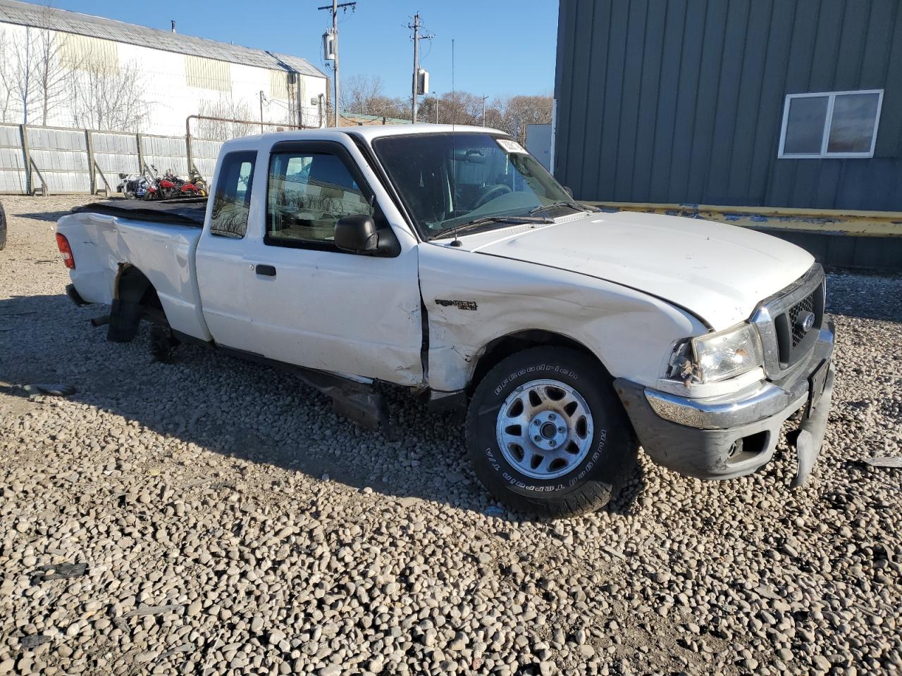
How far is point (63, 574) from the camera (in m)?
2.959
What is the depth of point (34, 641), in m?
2.531
